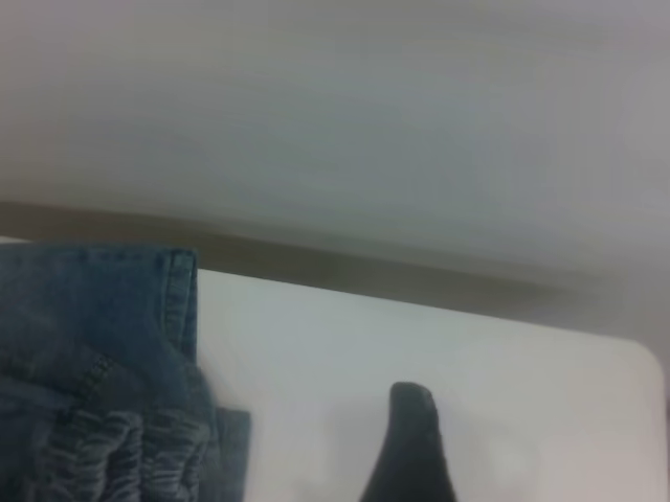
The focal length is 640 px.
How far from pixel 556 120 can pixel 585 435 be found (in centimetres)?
26.8

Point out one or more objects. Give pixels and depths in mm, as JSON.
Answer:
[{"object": "pants", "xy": [95, 335], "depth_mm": 499}, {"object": "ruched waistband", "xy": [116, 445], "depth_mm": 465}]

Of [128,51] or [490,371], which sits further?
[490,371]

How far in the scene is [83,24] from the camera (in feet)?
1.20

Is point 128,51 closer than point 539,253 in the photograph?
Yes

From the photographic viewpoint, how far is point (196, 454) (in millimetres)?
478

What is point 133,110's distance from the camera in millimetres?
441

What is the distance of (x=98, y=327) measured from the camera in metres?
0.50

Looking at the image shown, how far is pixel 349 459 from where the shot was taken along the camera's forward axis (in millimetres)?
491

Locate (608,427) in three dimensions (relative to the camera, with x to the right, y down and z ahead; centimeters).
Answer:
(22.6, 13.9, 52.2)

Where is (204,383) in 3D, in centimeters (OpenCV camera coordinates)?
(-9.8, 9.9, 49.9)

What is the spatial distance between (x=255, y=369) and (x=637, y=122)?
0.32 meters

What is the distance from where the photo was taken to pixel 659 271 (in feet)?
1.86

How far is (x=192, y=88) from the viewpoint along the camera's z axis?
0.41 metres

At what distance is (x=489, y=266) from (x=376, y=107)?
252 mm

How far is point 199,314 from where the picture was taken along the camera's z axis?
521mm

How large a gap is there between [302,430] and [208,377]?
0.08 metres
